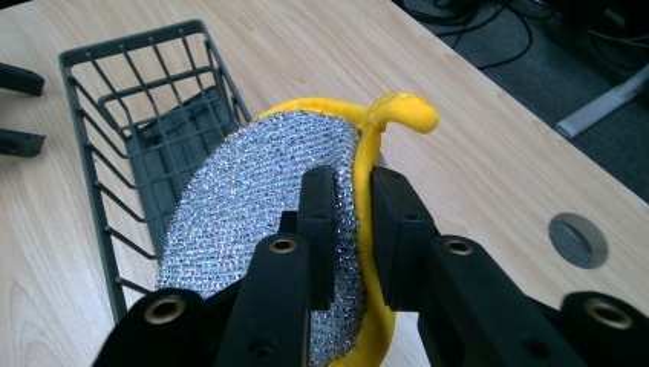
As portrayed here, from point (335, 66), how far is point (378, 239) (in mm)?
305

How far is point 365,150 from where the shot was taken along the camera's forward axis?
0.10 meters

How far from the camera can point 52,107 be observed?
0.31 meters

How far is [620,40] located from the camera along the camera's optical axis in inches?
53.56

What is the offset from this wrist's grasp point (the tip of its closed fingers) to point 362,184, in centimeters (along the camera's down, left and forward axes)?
(-0.6, -0.2, -1.5)

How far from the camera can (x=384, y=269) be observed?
81mm

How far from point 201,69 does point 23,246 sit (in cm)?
18.9

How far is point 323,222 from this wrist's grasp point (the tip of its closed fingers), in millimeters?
39

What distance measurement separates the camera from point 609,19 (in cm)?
146.7

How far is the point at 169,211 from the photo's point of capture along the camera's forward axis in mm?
248

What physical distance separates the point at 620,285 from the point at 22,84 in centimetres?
53.5

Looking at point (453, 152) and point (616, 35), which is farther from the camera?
point (616, 35)

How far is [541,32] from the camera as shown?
55.47 inches

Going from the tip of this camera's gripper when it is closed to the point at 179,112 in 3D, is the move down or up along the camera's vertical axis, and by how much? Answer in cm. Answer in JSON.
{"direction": "up", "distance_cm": 6.2}

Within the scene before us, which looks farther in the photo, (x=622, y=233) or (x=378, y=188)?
(x=622, y=233)

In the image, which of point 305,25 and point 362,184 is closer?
point 362,184

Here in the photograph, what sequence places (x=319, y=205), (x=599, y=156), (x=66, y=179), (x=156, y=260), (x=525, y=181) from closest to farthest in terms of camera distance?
1. (x=319, y=205)
2. (x=156, y=260)
3. (x=66, y=179)
4. (x=525, y=181)
5. (x=599, y=156)

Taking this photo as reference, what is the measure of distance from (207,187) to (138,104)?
238 millimetres

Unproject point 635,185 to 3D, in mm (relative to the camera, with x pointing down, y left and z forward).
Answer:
(9, -1029, 1090)

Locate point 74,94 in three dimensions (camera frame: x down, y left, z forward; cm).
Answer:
(-5.3, 14.8, 19.5)

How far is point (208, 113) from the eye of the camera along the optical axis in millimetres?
270

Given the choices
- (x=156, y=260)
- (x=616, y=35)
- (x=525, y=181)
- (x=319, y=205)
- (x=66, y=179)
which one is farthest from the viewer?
(x=616, y=35)

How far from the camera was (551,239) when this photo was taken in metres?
0.28

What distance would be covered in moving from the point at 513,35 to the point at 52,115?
5.269 feet

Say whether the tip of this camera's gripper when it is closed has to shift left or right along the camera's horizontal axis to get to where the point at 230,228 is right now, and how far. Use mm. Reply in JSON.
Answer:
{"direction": "left", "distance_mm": 41}

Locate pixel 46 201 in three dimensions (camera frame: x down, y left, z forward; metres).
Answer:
(0.014, 0.224, 0.267)
